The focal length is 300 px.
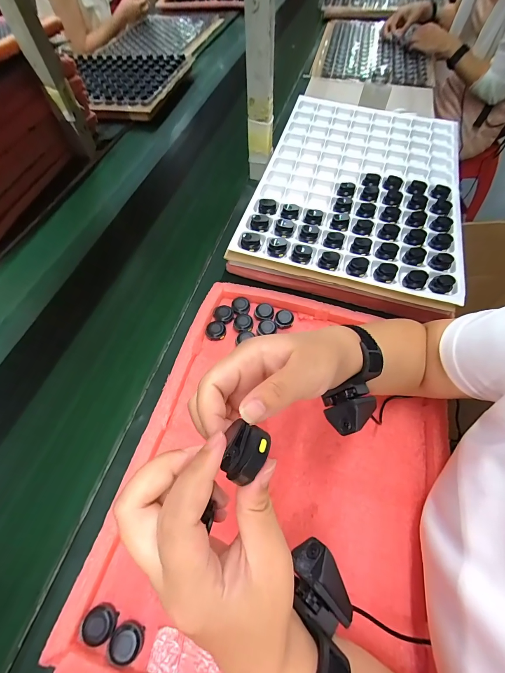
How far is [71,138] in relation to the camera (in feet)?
2.289

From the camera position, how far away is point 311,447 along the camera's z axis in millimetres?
378

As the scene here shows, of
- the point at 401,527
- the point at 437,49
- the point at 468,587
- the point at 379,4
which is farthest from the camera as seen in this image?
the point at 379,4

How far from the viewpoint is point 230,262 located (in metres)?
0.494

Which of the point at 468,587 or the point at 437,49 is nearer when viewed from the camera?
the point at 468,587

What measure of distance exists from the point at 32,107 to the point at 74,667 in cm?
91.1

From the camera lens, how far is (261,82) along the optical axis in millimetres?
521

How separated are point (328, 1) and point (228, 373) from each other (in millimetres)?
1525

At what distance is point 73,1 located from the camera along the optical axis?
3.713 ft

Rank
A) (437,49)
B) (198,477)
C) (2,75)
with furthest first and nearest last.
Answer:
(437,49), (2,75), (198,477)

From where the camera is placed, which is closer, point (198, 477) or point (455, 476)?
point (198, 477)

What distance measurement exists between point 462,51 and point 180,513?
52.95 inches

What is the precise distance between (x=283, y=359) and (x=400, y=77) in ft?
3.487

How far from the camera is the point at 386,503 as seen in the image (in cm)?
34.8

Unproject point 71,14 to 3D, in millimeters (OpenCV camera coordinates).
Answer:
(-697, -1243, 1155)

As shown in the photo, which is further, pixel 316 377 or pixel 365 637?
pixel 365 637

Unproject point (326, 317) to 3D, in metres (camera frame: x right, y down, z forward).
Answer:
(0.117, -0.029, 0.469)

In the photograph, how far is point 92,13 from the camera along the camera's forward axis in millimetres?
1195

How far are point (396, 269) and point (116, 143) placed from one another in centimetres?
83.9

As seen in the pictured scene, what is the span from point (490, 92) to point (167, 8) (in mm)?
1402

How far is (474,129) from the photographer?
1001mm

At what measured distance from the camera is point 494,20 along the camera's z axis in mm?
785

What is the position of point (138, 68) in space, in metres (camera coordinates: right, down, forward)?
(-0.352, -0.825, 0.921)
